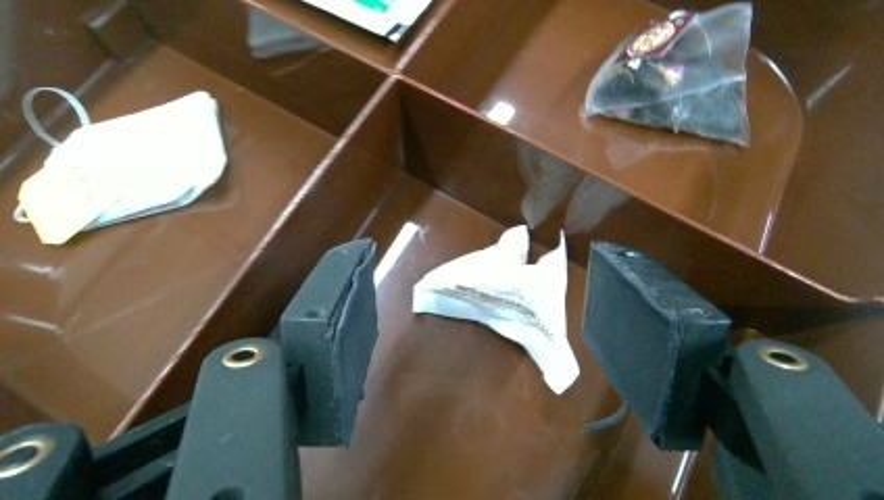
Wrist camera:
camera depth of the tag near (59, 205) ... 15 cm
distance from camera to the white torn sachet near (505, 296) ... 12 cm
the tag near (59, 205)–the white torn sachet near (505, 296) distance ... 15 cm
